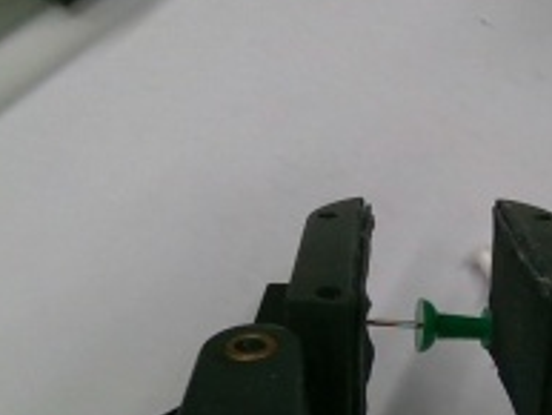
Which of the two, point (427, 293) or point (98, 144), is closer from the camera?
point (427, 293)

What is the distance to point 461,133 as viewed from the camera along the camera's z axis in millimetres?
171

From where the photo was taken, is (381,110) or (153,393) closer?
(153,393)

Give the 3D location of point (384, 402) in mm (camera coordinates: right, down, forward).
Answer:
(22, 40, 125)

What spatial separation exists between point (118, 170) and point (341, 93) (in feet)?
0.210

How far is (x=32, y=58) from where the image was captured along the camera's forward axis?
18.9cm

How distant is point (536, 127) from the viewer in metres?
0.172

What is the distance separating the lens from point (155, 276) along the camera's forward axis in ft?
0.478

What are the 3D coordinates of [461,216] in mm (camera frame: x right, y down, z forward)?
(47, 2, 153)

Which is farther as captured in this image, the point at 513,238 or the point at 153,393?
the point at 153,393

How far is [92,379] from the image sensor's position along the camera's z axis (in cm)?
13.1

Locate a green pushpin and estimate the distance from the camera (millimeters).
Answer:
(453,327), 104 millimeters

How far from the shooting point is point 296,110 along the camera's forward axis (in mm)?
177

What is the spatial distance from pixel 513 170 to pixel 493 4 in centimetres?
7.4

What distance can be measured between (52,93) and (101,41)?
0.076 ft

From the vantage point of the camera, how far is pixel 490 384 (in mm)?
126

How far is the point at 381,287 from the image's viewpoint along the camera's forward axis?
0.465 feet

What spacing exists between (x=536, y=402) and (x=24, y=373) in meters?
0.101
